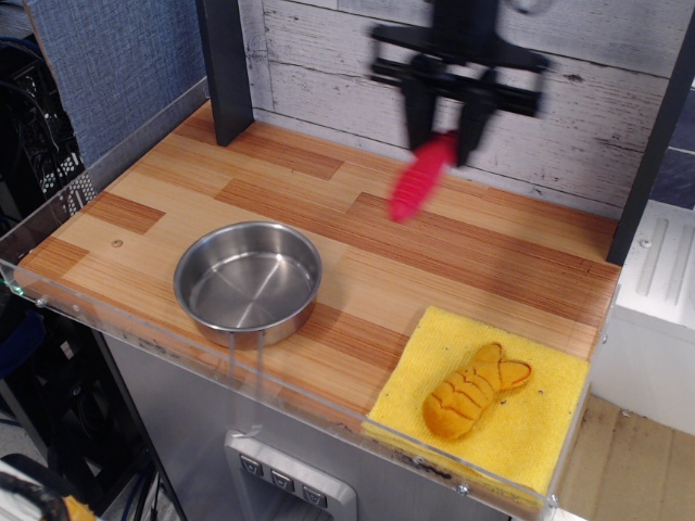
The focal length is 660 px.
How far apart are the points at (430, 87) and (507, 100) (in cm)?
4.2
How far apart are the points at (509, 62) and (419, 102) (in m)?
0.053
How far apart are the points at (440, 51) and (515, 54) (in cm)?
3.9
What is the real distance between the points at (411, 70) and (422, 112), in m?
0.024
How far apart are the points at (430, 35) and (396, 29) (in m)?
0.031
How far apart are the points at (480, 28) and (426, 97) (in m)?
0.048
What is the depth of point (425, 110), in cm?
37.0
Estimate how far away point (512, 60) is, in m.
0.340
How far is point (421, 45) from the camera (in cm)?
35.3
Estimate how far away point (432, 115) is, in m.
0.388
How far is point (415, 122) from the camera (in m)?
0.375
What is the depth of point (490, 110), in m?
0.357
